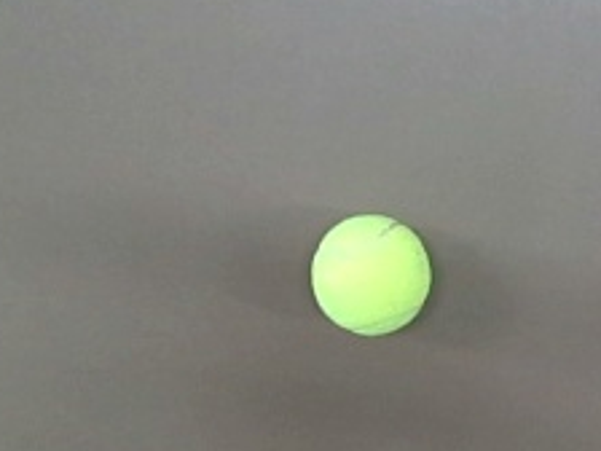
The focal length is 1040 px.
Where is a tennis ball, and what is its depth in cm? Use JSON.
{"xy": [368, 264], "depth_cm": 55.6}
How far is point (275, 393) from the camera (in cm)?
61.9
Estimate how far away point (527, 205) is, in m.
0.599
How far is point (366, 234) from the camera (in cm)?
56.3
